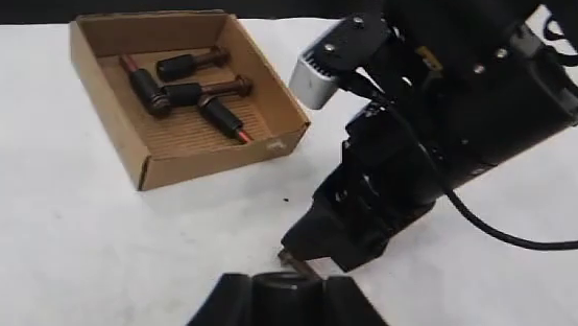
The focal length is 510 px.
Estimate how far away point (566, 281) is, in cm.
48.7
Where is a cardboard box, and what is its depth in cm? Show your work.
Location: (136, 35)
Endpoints: (95, 108), (270, 64)
Size in the image = sqrt((270 - 95)^2 + (108 - 64)^2) = 180 px
Actual size: about 15.7 cm
Distance = focal length * actual size / size in the image = 510 * 15.7 / 180 = 44.5 cm
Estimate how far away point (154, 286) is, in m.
0.34
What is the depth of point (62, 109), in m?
0.40
